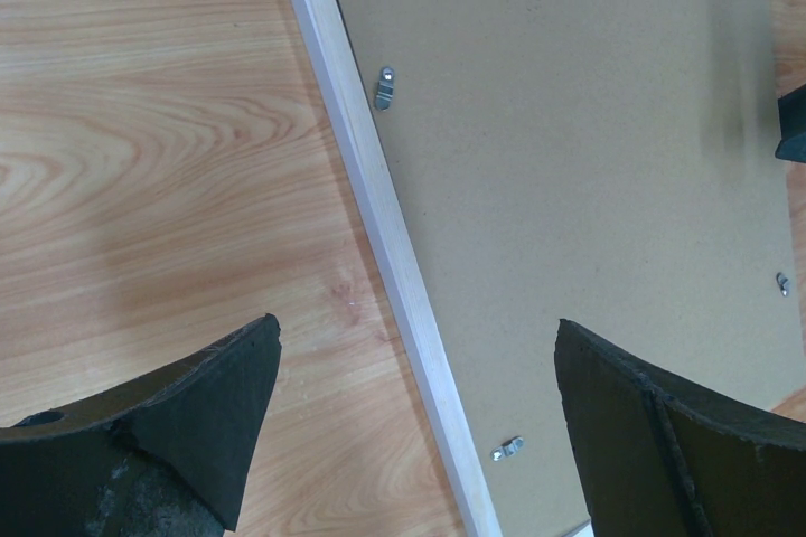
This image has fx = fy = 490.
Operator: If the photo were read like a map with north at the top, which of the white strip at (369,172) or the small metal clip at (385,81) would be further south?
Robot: The white strip.
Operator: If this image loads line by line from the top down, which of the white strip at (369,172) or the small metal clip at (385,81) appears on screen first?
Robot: The small metal clip.
